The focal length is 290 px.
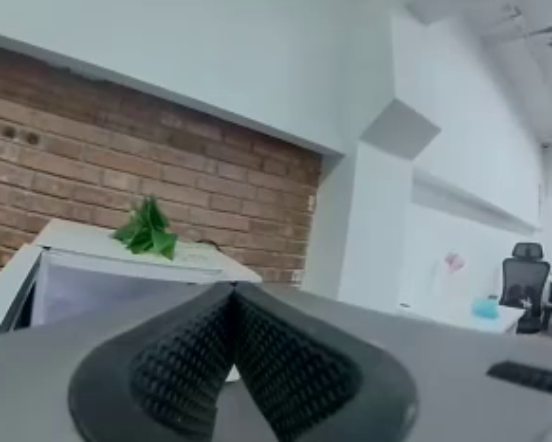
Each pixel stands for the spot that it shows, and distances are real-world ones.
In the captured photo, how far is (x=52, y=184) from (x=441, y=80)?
2.301 m

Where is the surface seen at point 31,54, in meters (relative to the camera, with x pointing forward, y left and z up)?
(0.504, 0.649, 0.412)

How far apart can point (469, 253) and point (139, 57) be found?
2867 millimetres

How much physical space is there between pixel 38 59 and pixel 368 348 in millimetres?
969

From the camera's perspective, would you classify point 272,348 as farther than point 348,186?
No

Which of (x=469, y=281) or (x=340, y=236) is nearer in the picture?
(x=340, y=236)

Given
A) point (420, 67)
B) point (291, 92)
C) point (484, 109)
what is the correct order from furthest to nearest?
point (484, 109), point (420, 67), point (291, 92)

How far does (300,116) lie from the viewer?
980 mm

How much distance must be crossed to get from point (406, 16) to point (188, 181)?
1185mm

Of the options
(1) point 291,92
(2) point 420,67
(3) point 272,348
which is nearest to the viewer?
(3) point 272,348

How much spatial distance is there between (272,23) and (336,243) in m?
0.862

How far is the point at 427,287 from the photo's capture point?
6.474 feet

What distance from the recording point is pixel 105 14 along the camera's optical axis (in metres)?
0.549

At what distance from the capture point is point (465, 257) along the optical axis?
7.812 ft

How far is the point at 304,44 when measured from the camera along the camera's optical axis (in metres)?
0.967

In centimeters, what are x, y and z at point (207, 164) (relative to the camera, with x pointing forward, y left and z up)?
(92.9, 22.8, 18.7)

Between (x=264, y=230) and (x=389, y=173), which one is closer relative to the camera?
(x=264, y=230)

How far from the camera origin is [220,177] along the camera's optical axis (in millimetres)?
965

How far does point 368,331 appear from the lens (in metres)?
0.087

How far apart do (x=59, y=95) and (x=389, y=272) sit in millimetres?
1399

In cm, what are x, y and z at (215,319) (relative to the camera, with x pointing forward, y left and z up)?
(10.2, 2.1, -3.6)

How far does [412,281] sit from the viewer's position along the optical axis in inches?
72.71

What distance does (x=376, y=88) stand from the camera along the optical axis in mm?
1017
